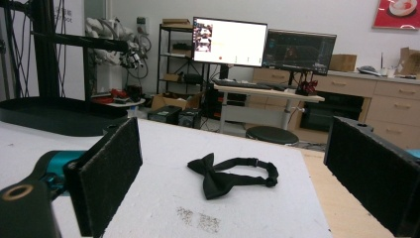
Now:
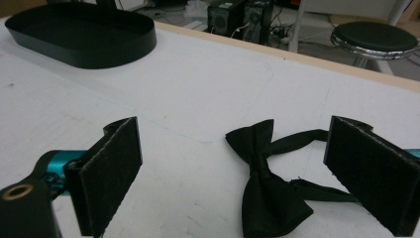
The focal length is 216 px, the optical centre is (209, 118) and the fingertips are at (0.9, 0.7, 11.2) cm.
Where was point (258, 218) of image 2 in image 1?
[212, 189]
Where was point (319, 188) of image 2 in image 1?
[239, 176]
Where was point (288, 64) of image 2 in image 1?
[217, 136]
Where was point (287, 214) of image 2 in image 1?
[225, 183]
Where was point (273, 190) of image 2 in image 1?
[217, 176]
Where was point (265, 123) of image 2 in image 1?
[209, 155]
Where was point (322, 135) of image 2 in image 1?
[240, 161]
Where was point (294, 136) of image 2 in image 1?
[225, 162]
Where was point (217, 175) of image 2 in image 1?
[185, 180]
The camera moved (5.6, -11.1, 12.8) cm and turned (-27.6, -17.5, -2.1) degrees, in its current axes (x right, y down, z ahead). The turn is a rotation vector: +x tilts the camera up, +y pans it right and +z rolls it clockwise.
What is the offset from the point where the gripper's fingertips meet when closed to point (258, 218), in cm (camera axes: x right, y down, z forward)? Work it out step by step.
Match in image 1: (212, 189)
Lens distortion: small
With the camera's turn undone = (212, 189) rotated by (27.6, 17.5, 2.1) degrees = (280, 84)
Parallax in y = 84 - 218 = -134 px
Pixels from centre = 84 - 118 = -34 px
Depth = (focal length * move down - pixels from centre * move ahead) / parallax = (216 * (-11.1) - (-34) * 12.8) / (-134) = (-2397.6 - (-435.2)) / (-134) = -1962.4 / (-134) = 14.6 cm
Right of the camera = (x - centre x) * depth / focal length = (258 - 209) * 14.6 / 216 = 3.3 cm
Down from the camera = (y - centre y) * depth / focal length = (218 - 118) * 14.6 / 216 = 6.8 cm
From the fingertips = (right, down, depth) - fingertips = (3.3, 6.8, 14.6) - (0.9, 0.7, 11.2) = (2.4, 6.1, 3.4) cm
Between the fingers? no
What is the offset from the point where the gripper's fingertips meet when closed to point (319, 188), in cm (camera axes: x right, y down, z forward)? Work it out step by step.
Match in image 1: (239, 176)
Lens distortion: small
With the camera's turn undone = (239, 176) rotated by (27.6, 17.5, 2.1) degrees = (312, 72)
Parallax in y = 72 - 188 = -116 px
Pixels from centre = 72 - 118 = -46 px
Depth = (focal length * move down - pixels from centre * move ahead) / parallax = (216 * (-11.1) - (-46) * 12.8) / (-116) = (-2397.6 - (-588.8)) / (-116) = -1808.8 / (-116) = 15.6 cm
Right of the camera = (x - centre x) * depth / focal length = (319 - 209) * 15.6 / 216 = 7.9 cm
Down from the camera = (y - centre y) * depth / focal length = (188 - 118) * 15.6 / 216 = 5.1 cm
From the fingertips = (right, down, depth) - fingertips = (7.9, 5.1, 15.6) - (0.9, 0.7, 11.2) = (7.0, 4.4, 4.4) cm
Between the fingers? no
